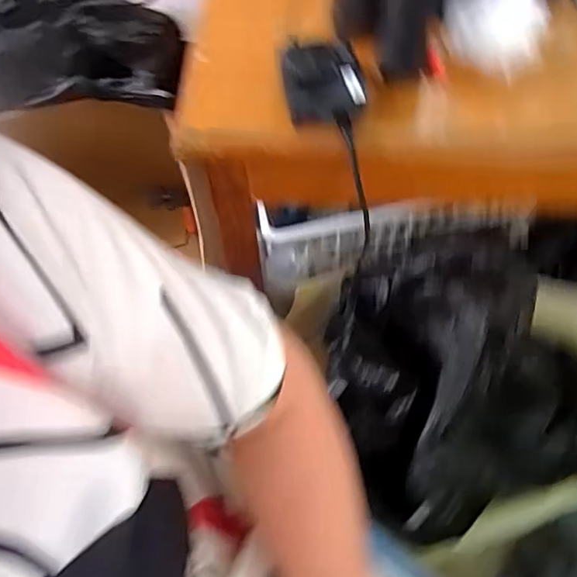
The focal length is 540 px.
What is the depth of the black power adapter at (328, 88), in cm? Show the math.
Edges: (282, 83), (364, 83)
True size ~ 7.4 cm
Apparent size = 364 - 282 = 82 px
Distance = focal length * true size / apparent size = 540 * 7.4 / 82 = 48.7 cm
